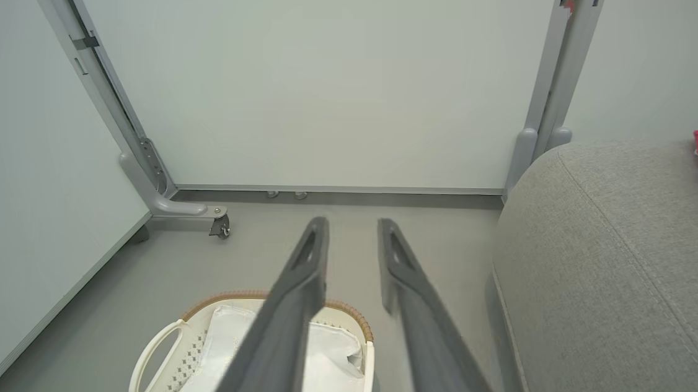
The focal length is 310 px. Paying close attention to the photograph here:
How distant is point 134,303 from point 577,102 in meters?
1.13

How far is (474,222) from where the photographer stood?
83.0 centimetres

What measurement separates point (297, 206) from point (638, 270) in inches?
32.75

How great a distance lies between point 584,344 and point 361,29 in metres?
0.66

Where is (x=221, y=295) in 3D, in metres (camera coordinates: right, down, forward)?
(-0.219, 0.169, 0.502)

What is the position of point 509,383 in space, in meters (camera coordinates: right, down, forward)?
(0.274, 0.318, 0.482)

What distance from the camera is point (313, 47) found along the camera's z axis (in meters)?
0.70

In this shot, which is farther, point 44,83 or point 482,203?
point 482,203

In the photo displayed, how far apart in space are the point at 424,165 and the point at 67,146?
837 millimetres

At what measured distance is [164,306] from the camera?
27.33 inches

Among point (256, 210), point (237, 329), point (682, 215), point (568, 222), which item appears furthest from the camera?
point (256, 210)

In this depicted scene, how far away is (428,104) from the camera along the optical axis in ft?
2.37

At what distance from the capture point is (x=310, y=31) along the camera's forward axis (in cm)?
68.2

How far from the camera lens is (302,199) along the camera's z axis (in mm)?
1007

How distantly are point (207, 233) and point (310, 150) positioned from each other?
411 mm

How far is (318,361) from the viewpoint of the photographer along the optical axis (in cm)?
48.9

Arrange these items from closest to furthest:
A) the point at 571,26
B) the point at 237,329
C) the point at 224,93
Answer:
the point at 237,329
the point at 571,26
the point at 224,93

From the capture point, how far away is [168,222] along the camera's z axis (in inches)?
36.89

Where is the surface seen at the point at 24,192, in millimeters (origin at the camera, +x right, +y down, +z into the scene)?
(-636, -8, 556)

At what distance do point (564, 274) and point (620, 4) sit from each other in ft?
1.88

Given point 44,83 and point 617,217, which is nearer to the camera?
point 617,217

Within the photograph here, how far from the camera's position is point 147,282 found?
76.5 centimetres

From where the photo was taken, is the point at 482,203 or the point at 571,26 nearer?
the point at 571,26
